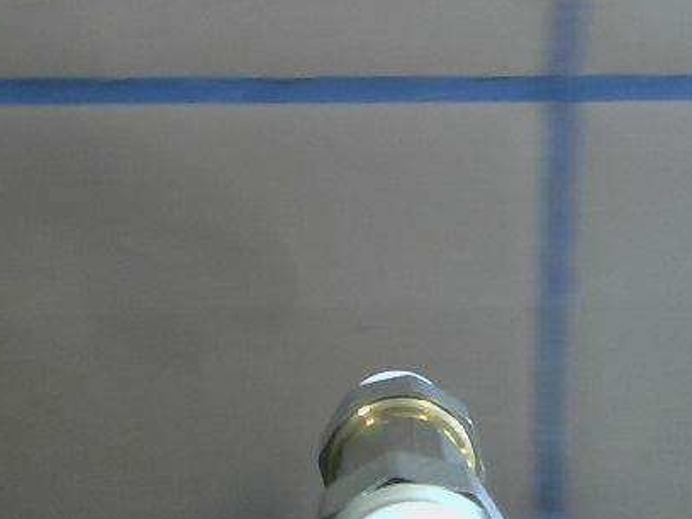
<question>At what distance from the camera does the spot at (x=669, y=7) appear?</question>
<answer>Somewhere near 28.9 cm.</answer>
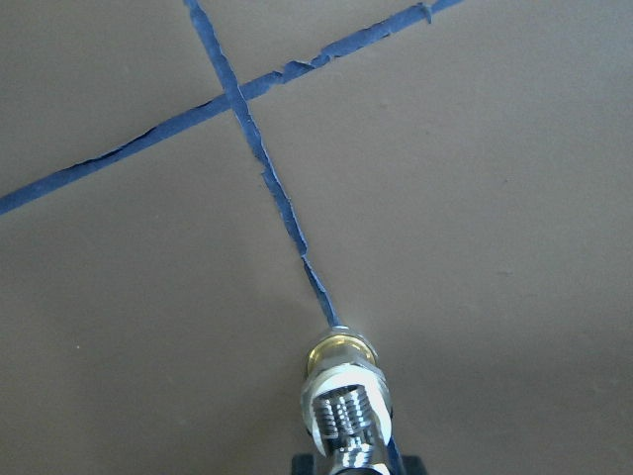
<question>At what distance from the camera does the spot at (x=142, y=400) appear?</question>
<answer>Somewhere near 29.1 cm.</answer>
